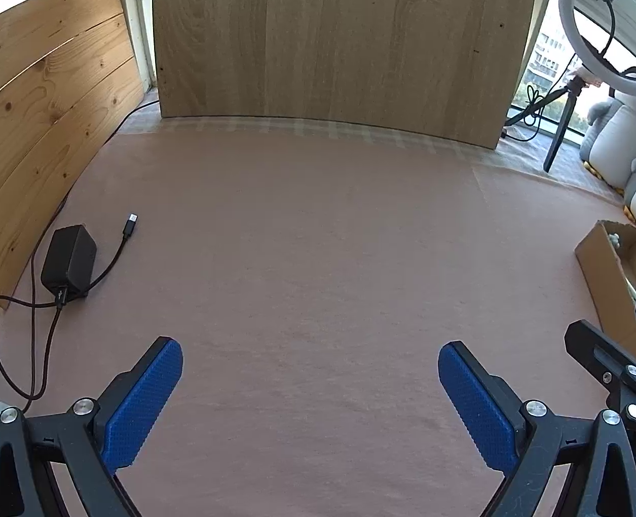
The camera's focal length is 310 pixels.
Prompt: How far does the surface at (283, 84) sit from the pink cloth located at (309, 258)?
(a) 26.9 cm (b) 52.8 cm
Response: a

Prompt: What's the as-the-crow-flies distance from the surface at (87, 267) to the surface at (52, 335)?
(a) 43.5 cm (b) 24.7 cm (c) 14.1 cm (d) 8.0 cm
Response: d

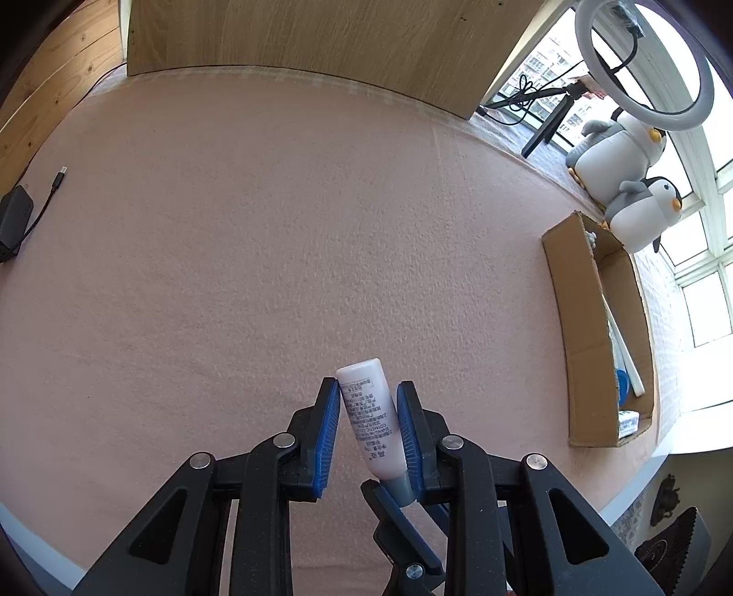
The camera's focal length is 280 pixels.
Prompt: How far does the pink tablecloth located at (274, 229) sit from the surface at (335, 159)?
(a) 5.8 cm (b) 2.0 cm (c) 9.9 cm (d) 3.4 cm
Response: c

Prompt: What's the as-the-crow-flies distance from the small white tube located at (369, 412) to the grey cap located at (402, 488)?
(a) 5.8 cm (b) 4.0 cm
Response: b

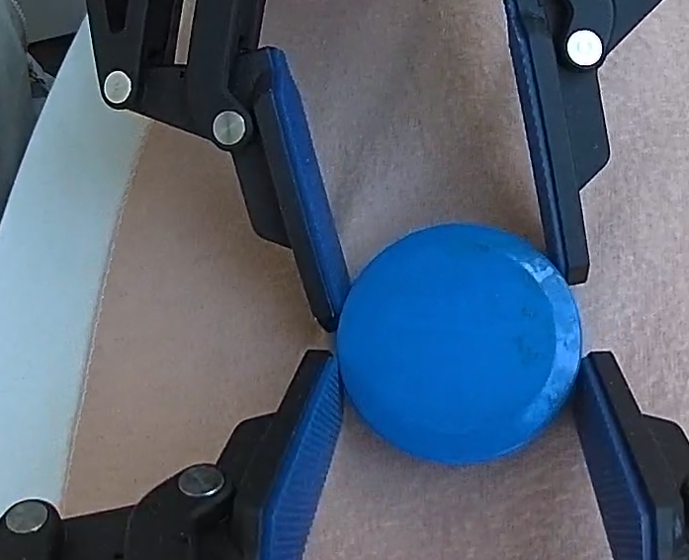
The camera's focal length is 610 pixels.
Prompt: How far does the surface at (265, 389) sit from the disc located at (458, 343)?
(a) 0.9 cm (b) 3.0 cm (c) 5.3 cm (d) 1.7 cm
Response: c

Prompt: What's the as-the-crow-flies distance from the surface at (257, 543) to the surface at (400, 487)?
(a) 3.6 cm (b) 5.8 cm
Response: b

